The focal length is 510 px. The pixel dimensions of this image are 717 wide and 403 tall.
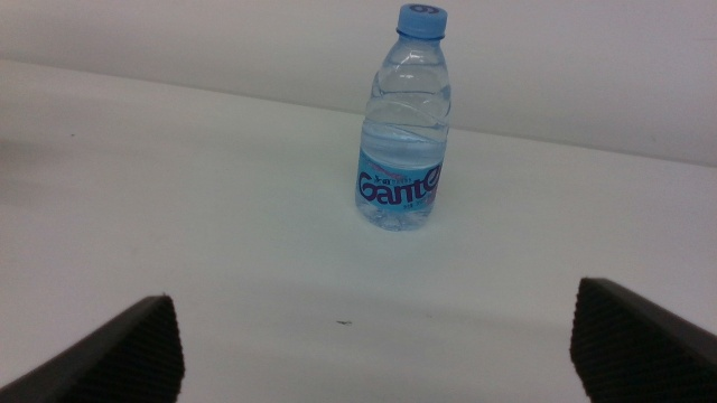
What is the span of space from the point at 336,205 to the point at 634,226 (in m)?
0.261

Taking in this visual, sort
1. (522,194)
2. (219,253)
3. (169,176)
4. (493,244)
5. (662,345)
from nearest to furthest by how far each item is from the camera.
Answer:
(662,345) → (219,253) → (493,244) → (169,176) → (522,194)

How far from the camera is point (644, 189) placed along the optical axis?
0.504m

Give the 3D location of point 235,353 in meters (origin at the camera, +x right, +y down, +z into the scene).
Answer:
(-0.065, 0.084, 0.288)

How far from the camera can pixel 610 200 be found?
0.477 meters

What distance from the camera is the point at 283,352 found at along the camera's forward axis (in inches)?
11.48

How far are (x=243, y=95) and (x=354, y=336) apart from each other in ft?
1.364

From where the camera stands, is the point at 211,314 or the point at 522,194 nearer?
the point at 211,314

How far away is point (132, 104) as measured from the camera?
1.772 ft

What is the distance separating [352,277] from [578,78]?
39.3 cm

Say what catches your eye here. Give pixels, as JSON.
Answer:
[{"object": "water bottle", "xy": [404, 133]}]

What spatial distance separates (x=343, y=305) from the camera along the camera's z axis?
32.8cm

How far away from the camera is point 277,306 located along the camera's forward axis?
0.320 m

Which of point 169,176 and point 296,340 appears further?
point 169,176

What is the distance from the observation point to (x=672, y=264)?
1.325ft

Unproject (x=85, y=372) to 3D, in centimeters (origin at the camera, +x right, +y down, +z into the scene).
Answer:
(-4.7, 3.0, 9.0)

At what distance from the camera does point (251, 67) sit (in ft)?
2.014

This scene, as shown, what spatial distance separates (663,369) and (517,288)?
0.937 ft
